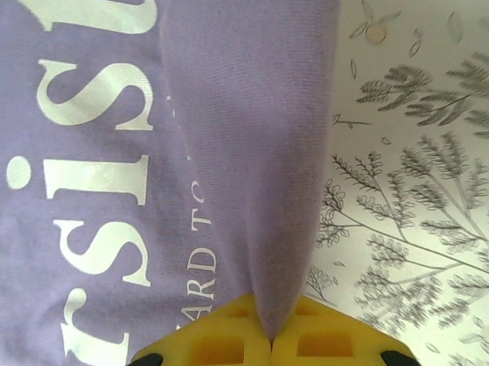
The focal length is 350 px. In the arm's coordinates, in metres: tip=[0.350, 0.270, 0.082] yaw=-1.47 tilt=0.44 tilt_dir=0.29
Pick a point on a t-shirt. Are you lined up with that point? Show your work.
T-shirt: at (153, 105)
Where the gripper would land: (282, 255)
Error right in the picture ≈ -0.060 m
Error up in the picture ≈ 0.072 m
Picture right, in the arm's axes = (cos(yaw), sin(yaw)) = (cos(-1.47), sin(-1.47)) = (0.101, -0.995)
Picture up, in the arm's axes = (-sin(yaw), cos(yaw)) = (0.995, 0.101)
Move = error right × picture right + error up × picture up = -0.060 × (0.101, -0.995) + 0.072 × (0.995, 0.101) = (0.066, 0.067) m
Goal = tip + move = (0.350, 0.270) + (0.066, 0.067) = (0.416, 0.337) m
Distance to move = √(0.066² + 0.067²) = 0.094 m
Lined up (within 0.02 m)? 0.094 ≥ 0.02, so no
